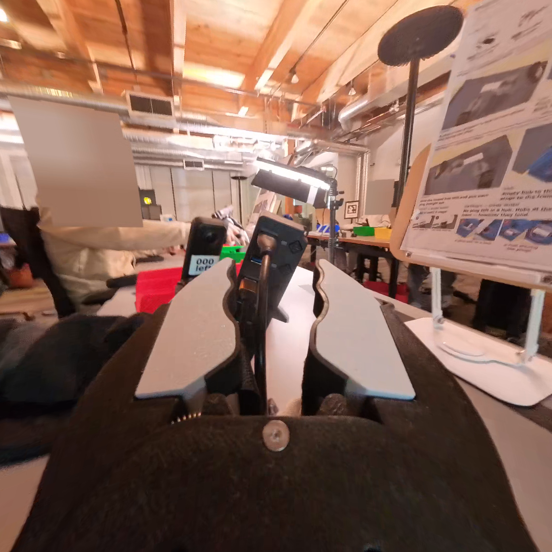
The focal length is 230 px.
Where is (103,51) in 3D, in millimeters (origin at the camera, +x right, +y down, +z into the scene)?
(-2551, -3306, 3417)

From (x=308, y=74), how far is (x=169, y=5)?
2.335 m

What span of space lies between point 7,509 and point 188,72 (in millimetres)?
5459

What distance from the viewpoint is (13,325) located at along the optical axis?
314 millimetres

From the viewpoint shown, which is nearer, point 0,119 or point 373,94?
point 373,94

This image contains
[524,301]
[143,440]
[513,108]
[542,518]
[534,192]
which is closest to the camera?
[143,440]

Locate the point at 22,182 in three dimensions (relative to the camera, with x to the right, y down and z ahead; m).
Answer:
(-4.732, -1.745, 4.320)

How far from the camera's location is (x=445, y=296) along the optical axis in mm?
2227

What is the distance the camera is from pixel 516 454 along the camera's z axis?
23.5 cm

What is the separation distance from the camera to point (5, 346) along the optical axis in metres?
0.295

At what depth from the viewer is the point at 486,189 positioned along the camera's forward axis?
0.353m

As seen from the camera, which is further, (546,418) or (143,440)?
(546,418)

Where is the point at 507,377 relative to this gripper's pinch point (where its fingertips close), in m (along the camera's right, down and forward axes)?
(0.338, 0.156, 0.193)

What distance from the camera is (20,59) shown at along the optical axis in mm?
3262

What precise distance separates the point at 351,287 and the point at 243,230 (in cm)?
129.7

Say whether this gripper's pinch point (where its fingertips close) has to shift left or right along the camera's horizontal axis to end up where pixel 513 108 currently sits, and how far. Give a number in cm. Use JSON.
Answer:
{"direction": "right", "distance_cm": 34.8}

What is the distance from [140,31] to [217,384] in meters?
4.852

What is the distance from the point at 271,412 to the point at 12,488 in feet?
0.794

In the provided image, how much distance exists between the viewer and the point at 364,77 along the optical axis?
4168mm

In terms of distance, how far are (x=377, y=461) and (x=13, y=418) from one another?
0.396 m

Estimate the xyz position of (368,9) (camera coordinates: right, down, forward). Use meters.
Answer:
(1.145, -3.297, 2.860)

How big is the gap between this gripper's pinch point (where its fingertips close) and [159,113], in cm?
490.2

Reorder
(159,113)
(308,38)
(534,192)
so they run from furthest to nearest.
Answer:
(159,113) → (308,38) → (534,192)

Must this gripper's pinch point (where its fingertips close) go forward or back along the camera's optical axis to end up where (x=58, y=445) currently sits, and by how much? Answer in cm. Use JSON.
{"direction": "back", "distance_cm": 9.3}

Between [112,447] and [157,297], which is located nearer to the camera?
[112,447]

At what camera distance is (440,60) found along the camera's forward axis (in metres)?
2.609

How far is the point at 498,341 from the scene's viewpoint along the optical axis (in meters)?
0.439
